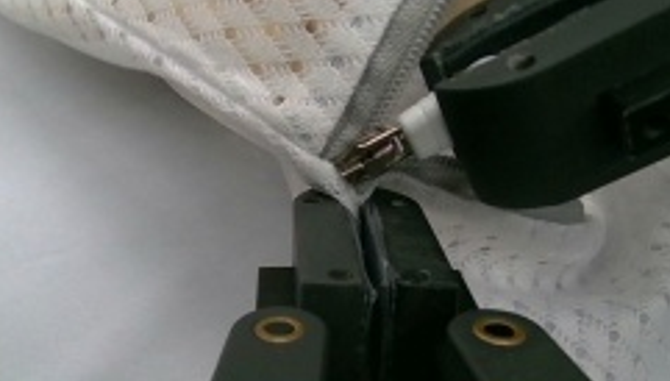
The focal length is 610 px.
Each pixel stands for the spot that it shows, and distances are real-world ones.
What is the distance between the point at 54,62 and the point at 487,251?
0.437ft

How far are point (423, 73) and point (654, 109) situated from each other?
0.102 feet

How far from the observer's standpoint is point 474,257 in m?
0.119

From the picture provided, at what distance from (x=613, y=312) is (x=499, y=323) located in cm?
5.3

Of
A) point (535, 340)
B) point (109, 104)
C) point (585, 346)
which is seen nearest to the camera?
point (535, 340)

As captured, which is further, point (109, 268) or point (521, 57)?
point (109, 268)

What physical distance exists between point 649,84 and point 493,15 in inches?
0.95

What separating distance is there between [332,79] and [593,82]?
0.132ft

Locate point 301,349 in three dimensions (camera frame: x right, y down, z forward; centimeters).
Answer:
(-0.4, 1.8, 6.7)

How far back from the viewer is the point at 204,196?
146 millimetres

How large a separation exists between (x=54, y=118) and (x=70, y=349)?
70mm

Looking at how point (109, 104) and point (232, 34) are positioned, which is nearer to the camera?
point (232, 34)

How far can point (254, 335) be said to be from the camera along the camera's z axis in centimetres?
7.0

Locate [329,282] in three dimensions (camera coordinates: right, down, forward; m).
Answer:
(-0.001, 0.012, 0.078)

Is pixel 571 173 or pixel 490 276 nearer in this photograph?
pixel 571 173

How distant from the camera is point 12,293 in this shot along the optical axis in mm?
123

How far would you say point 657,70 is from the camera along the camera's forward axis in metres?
0.075

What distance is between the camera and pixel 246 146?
15.8cm

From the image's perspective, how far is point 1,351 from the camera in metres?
0.115

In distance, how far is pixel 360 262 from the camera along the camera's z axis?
82mm

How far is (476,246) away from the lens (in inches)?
4.75

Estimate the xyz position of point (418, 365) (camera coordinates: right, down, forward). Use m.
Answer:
(0.011, 0.023, 0.078)

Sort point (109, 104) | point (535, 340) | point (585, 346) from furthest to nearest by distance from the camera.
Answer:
point (109, 104) > point (585, 346) > point (535, 340)
